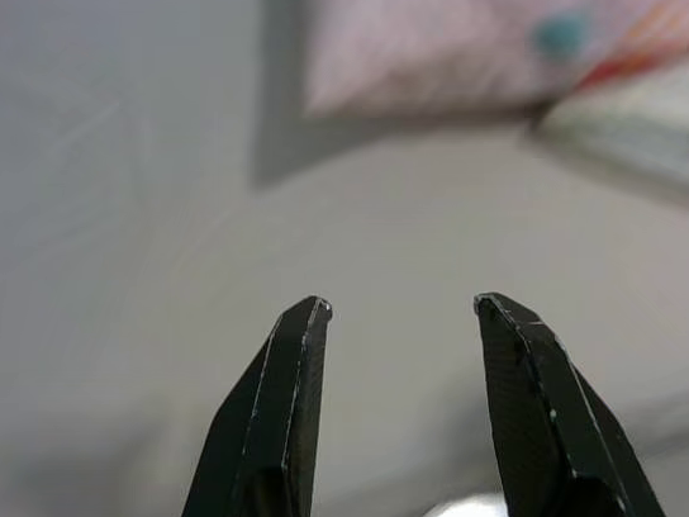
1. How much distance separates the camera from pixel [554, 459], in centimetres? Just the number.
6.8
2. Depth to pixel [357, 188], please. (in centimetres) Just the number.
40.3
3. Determine the additional camera distance of pixel [317, 388] over pixel [560, 489]. (in centimetres) Just the number.
2.7
4. Distance, pixel [431, 33] to pixel [317, 388], in centimetres? Just the number.
26.8
5. I'm wondering how far pixel [341, 98] is from pixel [554, 459]. (in centimetres) Just the number.
26.5
